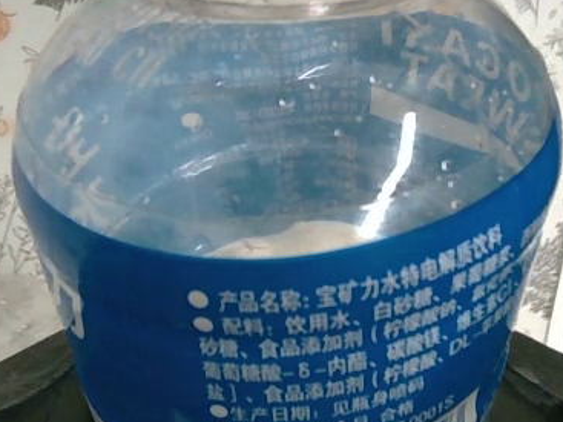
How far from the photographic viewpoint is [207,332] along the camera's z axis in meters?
0.053

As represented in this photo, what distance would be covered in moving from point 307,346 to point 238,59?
0.028 metres

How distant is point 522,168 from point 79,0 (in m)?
0.324

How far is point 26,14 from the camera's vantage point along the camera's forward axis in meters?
0.329

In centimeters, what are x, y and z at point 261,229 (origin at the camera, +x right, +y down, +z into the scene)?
(-0.2, 0.2, 5.2)

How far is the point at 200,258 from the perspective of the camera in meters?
0.051

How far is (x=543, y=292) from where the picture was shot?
31.8cm

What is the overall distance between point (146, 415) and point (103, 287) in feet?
0.080

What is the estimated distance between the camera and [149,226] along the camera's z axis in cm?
5.3

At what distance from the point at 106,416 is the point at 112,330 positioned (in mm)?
15

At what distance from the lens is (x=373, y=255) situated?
51 mm

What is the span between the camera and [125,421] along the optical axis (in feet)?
0.211

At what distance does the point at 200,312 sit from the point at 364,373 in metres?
0.016

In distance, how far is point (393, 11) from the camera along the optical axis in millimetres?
63

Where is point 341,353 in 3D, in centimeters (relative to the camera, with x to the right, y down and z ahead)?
(0.5, 1.3, 5.4)

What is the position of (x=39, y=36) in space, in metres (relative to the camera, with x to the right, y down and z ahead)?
(-0.132, -0.095, 0.327)

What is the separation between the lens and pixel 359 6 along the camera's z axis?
62 millimetres
